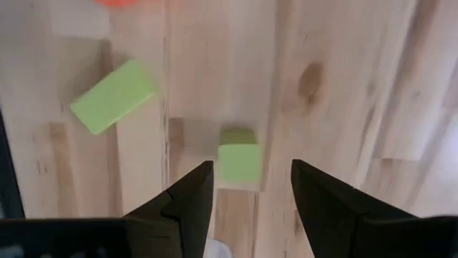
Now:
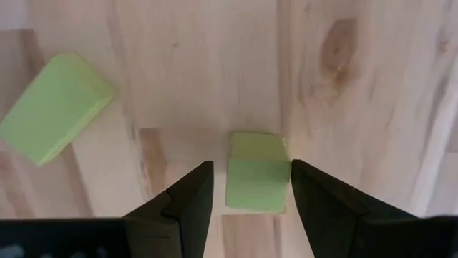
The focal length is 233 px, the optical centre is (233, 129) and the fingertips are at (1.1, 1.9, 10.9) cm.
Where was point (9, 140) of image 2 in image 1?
[78, 115]
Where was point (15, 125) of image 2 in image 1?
[86, 104]
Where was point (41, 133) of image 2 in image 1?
[103, 112]
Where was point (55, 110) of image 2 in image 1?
[118, 97]
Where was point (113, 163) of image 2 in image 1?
[144, 141]
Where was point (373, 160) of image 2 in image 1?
[326, 157]
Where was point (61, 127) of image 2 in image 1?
[119, 109]
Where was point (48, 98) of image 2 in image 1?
[115, 89]
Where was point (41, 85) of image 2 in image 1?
[113, 80]
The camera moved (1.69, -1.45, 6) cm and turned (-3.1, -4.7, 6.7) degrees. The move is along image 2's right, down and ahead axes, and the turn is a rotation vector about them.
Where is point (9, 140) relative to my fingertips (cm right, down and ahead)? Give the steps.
Match in image 1: (78, 115)
Lens distortion: small
Corrected for the turn = (78, 115) rotated by (3.1, 4.7, -6.7) degrees = (103, 120)
Parallax in x = 103 − 9 = 94 px
Pixels from centre = 103 − 233 = -130 px
Depth = (focal length × move right − pixels from centre × move ahead) / parallax = (233 × 1.69 − (-130) × 6) / 94 = (393.77 − (-780)) / 94 = 1173.77 / 94 = 12.5 cm
Right of the camera ≈ -12.2 cm
Down from the camera ≈ 0.6 cm
From the fingertips = (right, down, depth) − fingertips = (-12.2, 0.6, 12.5) − (1.1, 1.9, 10.9) = (-13.3, -1.3, 1.6) cm
Between the fingers? no
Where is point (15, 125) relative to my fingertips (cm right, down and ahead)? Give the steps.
Match in image 1: (86, 104)
Lens distortion: small
Corrected for the turn = (86, 104) rotated by (3.1, 4.7, -6.7) degrees = (108, 108)
Parallax in x = 108 − 15 = 93 px
Pixels from centre = 108 − 233 = -125 px
Depth = (focal length × move right − pixels from centre × move ahead) / parallax = (233 × 1.69 − (-125) × 6) / 93 = (393.77 − (-750)) / 93 = 1143.77 / 93 = 12.3 cm
Right of the camera ≈ -11.7 cm
Down from the camera ≈ -0.2 cm
From the fingertips = (right, down, depth) − fingertips = (-11.7, -0.2, 12.3) − (1.1, 1.9, 10.9) = (-12.8, -2.1, 1.4) cm
Between the fingers? no
